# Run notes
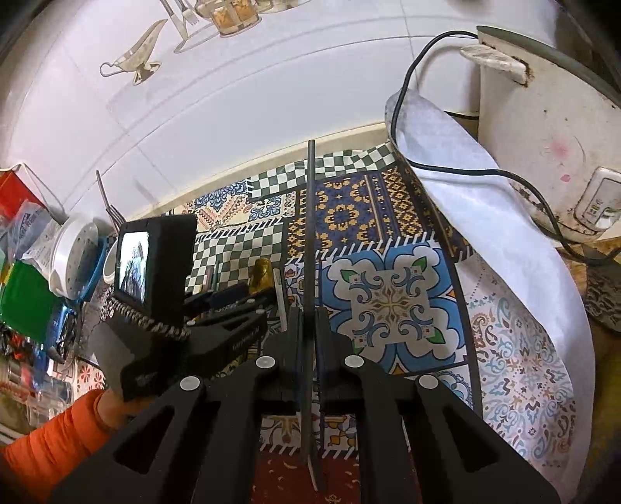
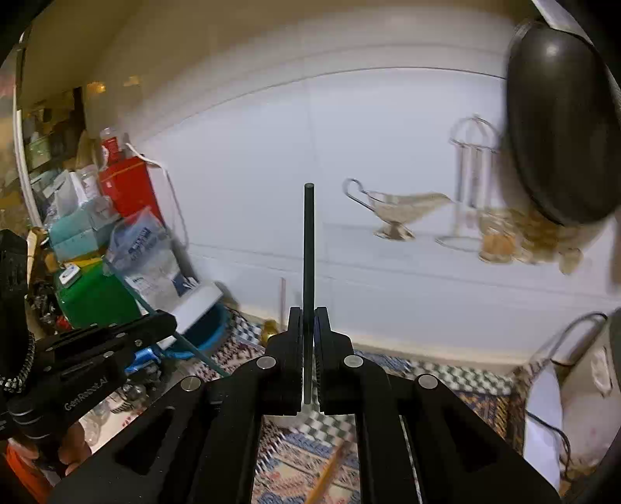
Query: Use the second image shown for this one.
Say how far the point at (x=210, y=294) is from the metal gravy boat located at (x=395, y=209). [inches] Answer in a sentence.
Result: The vector from the point at (x=210, y=294) to the metal gravy boat located at (x=395, y=209) has a length of 13.9 inches.
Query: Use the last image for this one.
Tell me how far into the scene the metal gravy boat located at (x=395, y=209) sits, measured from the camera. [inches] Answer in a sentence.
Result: From the lens, the metal gravy boat located at (x=395, y=209) is about 10.8 inches away.
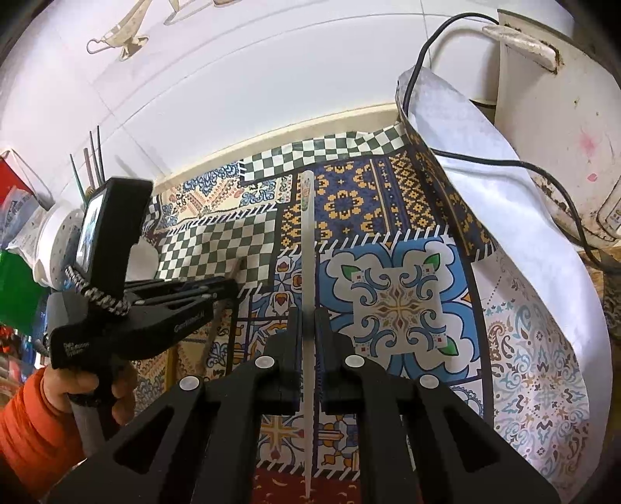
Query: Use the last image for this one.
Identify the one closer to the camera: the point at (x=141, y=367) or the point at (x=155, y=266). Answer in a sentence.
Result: The nearer to the camera, of the point at (x=141, y=367) and the point at (x=155, y=266), is the point at (x=141, y=367).
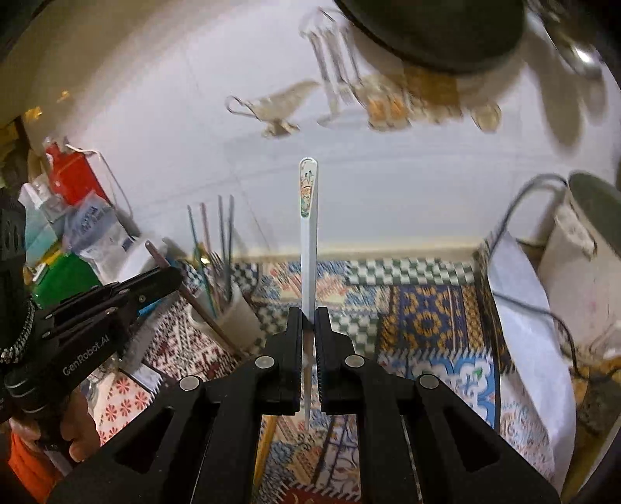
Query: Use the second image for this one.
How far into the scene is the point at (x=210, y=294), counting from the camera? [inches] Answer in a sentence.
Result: The depth of the point at (x=210, y=294) is 16.8 inches.
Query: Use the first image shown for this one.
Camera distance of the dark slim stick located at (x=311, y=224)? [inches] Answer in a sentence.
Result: The z-distance from the camera to the dark slim stick located at (x=311, y=224) is 5.6 inches.
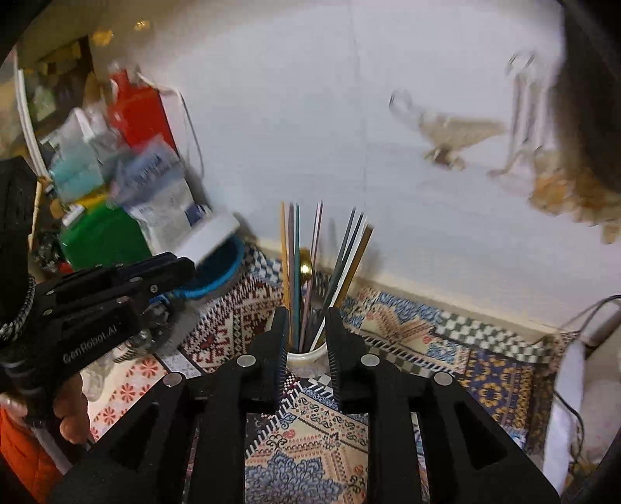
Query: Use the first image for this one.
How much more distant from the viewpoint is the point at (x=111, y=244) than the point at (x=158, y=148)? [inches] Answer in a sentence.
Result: Subtracting the depth of the point at (x=158, y=148) from that of the point at (x=111, y=244) gives 5.3 inches.
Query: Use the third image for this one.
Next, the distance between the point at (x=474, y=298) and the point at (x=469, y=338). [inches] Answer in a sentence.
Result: The direct distance between the point at (x=474, y=298) and the point at (x=469, y=338) works out to 1.4 inches.
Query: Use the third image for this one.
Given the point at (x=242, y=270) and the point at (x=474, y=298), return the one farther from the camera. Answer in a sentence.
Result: Between the point at (x=242, y=270) and the point at (x=474, y=298), the greater distance from the camera belongs to the point at (x=242, y=270).
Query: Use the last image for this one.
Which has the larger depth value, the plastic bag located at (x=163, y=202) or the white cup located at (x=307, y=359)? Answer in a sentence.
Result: In terms of distance to the camera, between the plastic bag located at (x=163, y=202) and the white cup located at (x=307, y=359) the larger belongs to the plastic bag.
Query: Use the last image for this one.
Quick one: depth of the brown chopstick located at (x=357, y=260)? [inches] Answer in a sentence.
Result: The estimated depth of the brown chopstick located at (x=357, y=260) from the camera is 10.5 inches.
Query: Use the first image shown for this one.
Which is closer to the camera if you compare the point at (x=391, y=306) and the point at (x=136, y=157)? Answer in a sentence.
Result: Of the point at (x=136, y=157) and the point at (x=391, y=306), the one nearer the lens is the point at (x=391, y=306).
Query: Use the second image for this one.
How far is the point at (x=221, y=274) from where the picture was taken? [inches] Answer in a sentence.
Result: The camera is separated from the point at (x=221, y=274) by 20.3 inches.
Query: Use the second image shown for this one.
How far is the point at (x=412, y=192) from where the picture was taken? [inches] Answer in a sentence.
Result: The range from the camera to the point at (x=412, y=192) is 10.0 inches.
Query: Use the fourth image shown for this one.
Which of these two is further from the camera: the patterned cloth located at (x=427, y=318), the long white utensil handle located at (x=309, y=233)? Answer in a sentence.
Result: As for the patterned cloth located at (x=427, y=318) and the long white utensil handle located at (x=309, y=233), the farther away is the patterned cloth.
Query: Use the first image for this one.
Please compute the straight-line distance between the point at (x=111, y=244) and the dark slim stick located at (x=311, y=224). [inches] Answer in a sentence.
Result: From the point at (x=111, y=244) to the dark slim stick located at (x=311, y=224) it is 22.2 inches.
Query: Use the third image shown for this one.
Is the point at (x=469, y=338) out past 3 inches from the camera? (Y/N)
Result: Y
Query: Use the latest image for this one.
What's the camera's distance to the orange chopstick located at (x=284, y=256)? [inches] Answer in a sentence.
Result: The orange chopstick located at (x=284, y=256) lies at roughly 12.0 inches from the camera.
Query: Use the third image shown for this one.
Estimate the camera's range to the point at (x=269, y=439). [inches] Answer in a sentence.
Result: From the lens, the point at (x=269, y=439) is about 6.1 inches away.
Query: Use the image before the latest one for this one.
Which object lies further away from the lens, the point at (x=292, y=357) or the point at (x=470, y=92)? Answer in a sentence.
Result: Between the point at (x=292, y=357) and the point at (x=470, y=92), the more distant from the lens is the point at (x=470, y=92).
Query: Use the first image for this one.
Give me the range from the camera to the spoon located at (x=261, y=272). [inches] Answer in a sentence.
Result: The estimated depth of the spoon located at (x=261, y=272) from the camera is 10.4 inches.
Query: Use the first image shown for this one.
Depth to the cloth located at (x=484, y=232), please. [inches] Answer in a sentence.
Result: The cloth located at (x=484, y=232) has a depth from the camera of 7.9 inches.
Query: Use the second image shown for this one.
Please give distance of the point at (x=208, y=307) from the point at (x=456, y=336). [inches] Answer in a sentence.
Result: The distance of the point at (x=208, y=307) from the point at (x=456, y=336) is about 17.3 inches.
